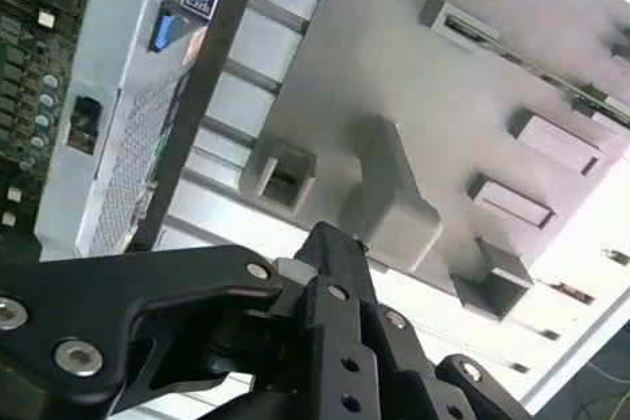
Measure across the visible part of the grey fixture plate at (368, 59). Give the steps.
True size: about 21.2 cm
Opposite edges: (306, 37), (604, 173)
Size in pixels = sqrt((604 - 306)^2 + (173 - 37)^2) = 328 px
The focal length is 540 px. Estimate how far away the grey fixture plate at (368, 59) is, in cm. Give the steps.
Depth = focal length * true size / size in pixels = 540 * 21.2 / 328 = 34.9 cm
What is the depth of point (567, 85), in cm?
31.6
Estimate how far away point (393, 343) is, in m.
0.119
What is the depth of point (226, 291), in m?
0.106
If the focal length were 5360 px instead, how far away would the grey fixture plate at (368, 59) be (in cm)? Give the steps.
Depth = focal length * true size / size in pixels = 5360 * 21.2 / 328 = 346.4 cm
